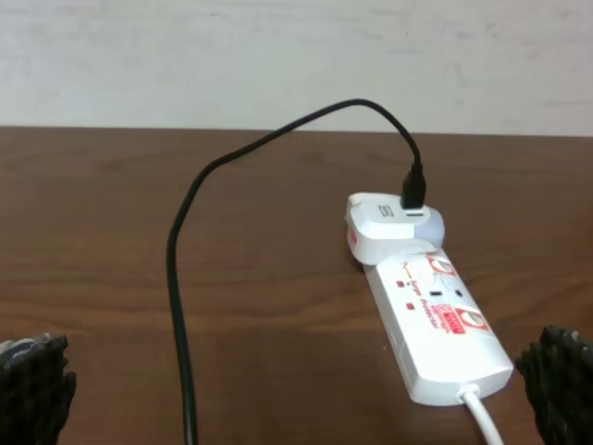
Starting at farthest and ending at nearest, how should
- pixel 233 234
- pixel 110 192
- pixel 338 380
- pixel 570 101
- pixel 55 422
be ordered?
1. pixel 570 101
2. pixel 110 192
3. pixel 233 234
4. pixel 338 380
5. pixel 55 422

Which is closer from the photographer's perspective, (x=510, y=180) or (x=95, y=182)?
(x=95, y=182)

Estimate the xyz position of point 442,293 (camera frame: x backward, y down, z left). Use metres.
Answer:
(-0.328, 0.049, -0.101)

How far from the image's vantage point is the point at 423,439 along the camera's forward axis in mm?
263

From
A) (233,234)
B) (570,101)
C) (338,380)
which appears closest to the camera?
(338,380)

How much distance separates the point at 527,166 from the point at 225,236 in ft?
1.261

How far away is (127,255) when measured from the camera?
381mm

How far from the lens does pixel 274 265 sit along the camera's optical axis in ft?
1.247

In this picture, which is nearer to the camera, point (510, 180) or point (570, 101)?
point (510, 180)

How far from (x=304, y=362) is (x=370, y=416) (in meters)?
0.053

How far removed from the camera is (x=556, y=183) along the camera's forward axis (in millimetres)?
531

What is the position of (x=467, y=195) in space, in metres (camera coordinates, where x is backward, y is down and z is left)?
(-0.496, -0.029, -0.180)

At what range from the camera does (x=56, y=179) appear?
1.570 ft

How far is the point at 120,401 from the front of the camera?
271 mm

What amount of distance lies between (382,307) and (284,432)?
0.381 feet

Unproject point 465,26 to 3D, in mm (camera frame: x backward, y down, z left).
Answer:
(-564, -239, -206)

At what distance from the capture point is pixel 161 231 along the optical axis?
41.2 cm

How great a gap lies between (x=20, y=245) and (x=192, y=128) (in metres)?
0.274

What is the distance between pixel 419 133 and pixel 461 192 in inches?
6.25

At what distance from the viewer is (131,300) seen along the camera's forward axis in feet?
1.110

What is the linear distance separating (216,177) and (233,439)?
0.979 ft

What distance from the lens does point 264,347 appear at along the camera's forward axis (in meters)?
0.310

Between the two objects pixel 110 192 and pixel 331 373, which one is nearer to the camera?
pixel 331 373
